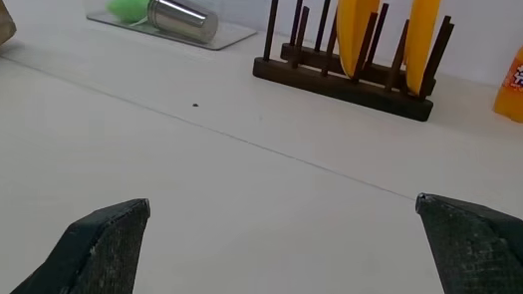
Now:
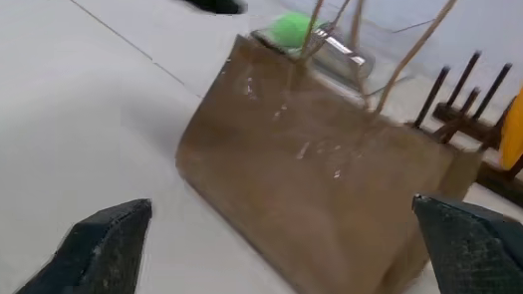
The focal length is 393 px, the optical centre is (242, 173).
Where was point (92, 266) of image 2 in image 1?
on the gripper
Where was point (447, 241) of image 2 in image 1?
on the gripper
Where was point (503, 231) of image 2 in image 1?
on the gripper
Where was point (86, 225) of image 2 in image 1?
on the gripper
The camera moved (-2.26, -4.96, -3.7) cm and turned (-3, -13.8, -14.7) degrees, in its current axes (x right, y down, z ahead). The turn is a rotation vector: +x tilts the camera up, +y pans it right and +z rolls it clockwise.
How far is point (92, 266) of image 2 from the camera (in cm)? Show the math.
Match in image 1: it moves with the camera, so can't triangulate
Estimated depth ≈ 6.7 cm
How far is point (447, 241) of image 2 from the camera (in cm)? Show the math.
Match in image 1: it moves with the camera, so can't triangulate
Estimated depth ≈ 8.7 cm
